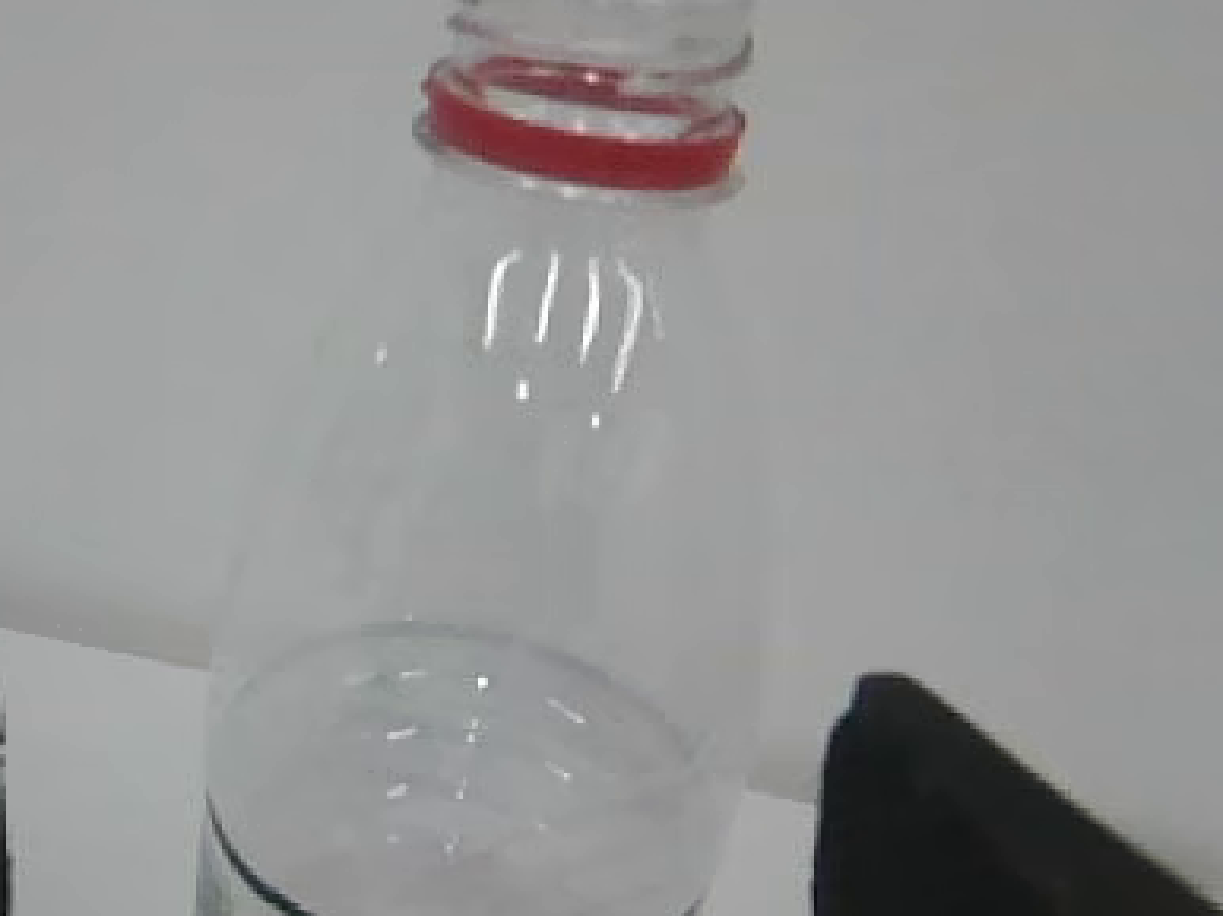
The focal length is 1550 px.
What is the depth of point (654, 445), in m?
0.384
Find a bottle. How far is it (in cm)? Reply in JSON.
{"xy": [480, 705], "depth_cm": 16.8}
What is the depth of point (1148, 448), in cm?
36.4
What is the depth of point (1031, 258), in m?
0.351
